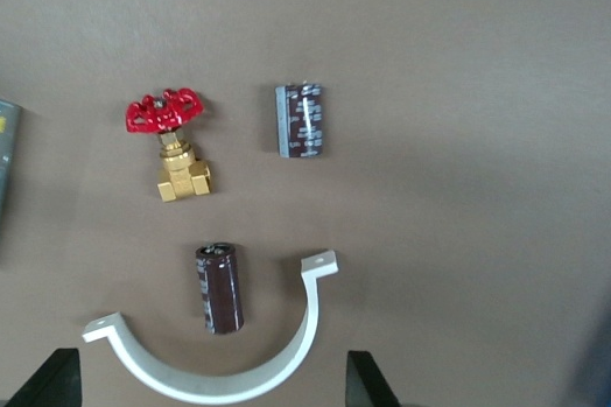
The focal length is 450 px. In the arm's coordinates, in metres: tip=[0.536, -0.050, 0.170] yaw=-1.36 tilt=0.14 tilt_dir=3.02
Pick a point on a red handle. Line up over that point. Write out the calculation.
Red handle: at (153, 114)
Going straight down, the gripper lands at: (238, 234)
Error right in the image ≈ -0.049 m
Error up in the image ≈ 0.091 m
Image right, in the arm's axes = (cos(yaw), sin(yaw)) = (cos(-1.36), sin(-1.36)) = (0.209, -0.978)
Image up, in the arm's axes = (-sin(yaw), cos(yaw)) = (0.978, 0.209)
Move = error right * image right + error up * image up = -0.049 * (0.209, -0.978) + 0.091 * (0.978, 0.209) = (0.079, 0.067) m
Target = tip + move = (0.536, -0.050) + (0.079, 0.067) = (0.615, 0.017) m
Length of the move = sqrt(0.079^2 + 0.067^2) = 0.104 m
Lined up already (within 0.02 m)? 0.104 >= 0.02, so no
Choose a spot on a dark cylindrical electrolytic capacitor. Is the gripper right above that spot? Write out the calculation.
Dark cylindrical electrolytic capacitor: at (216, 258)
Going straight down, the gripper lands at: (238, 234)
Error right in the image ≈ -0.015 m
Error up in the image ≈ -0.009 m
Image right, in the arm's axes = (cos(yaw), sin(yaw)) = (cos(-1.36), sin(-1.36)) = (0.209, -0.978)
Image up, in the arm's axes = (-sin(yaw), cos(yaw)) = (0.978, 0.209)
Move = error right * image right + error up * image up = -0.015 * (0.209, -0.978) + (-0.009) * (0.978, 0.209) = (-0.012, 0.013) m
Target = tip + move = (0.536, -0.050) + (-0.012, 0.013) = (0.524, -0.037) m
Length of the move = sqrt((-0.012)^2 + 0.013^2) = 0.018 m
Lined up (within 0.02 m)? 0.018 < 0.02, so yes
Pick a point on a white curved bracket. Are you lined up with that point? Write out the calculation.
White curved bracket: at (187, 386)
Going straight down, the gripper lands at: (238, 234)
Error right in the image ≈ -0.044 m
Error up in the image ≈ -0.124 m
Image right, in the arm's axes = (cos(yaw), sin(yaw)) = (cos(-1.36), sin(-1.36)) = (0.209, -0.978)
Image up, in the arm's axes = (-sin(yaw), cos(yaw)) = (0.978, 0.209)
Move = error right * image right + error up * image up = -0.044 * (0.209, -0.978) + (-0.124) * (0.978, 0.209) = (-0.130, 0.017) m
Target = tip + move = (0.536, -0.050) + (-0.130, 0.017) = (0.406, -0.033) m
Length of the move = sqrt((-0.130)^2 + 0.017^2) = 0.131 m
Lined up (within 0.02 m)? 0.131 >= 0.02, so no
